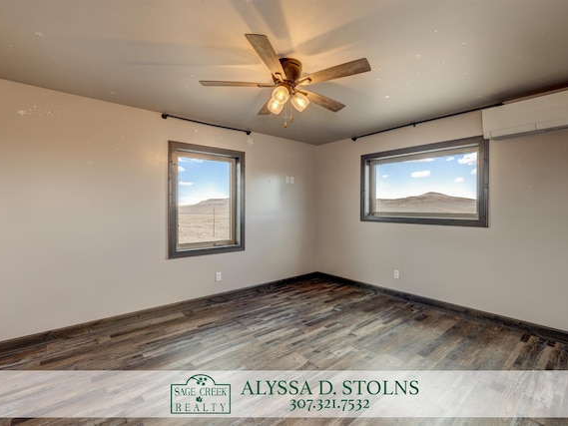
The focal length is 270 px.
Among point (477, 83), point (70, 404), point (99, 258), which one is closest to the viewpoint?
point (70, 404)

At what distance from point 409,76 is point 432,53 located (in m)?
0.35

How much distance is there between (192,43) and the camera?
199 cm

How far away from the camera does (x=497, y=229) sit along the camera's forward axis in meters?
2.97

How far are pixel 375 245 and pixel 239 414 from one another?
3.11m

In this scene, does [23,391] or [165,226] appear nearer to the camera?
[23,391]

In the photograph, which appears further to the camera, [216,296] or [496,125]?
[216,296]

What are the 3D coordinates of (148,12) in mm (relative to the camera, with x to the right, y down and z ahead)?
(-841, -1250, 1691)

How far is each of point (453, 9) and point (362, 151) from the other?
9.24ft

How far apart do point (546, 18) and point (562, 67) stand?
0.89m

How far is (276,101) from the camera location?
6.83 feet

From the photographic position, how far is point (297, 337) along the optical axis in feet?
9.07

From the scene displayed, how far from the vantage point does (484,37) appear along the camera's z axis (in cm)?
181

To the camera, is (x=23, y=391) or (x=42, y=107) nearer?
(x=23, y=391)

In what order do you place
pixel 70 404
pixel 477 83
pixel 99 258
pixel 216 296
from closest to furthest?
pixel 70 404 < pixel 477 83 < pixel 99 258 < pixel 216 296

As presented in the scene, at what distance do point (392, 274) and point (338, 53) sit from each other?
316 centimetres

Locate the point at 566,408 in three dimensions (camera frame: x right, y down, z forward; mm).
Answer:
(1908, 1319, 1711)

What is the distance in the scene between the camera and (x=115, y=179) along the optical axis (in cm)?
314

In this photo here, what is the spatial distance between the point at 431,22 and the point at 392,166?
103 inches

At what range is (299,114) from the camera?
11.1 ft

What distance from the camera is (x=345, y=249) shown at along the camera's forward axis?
183 inches

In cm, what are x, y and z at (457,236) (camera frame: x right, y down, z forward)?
(223, 31, 331)

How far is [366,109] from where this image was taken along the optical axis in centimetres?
317
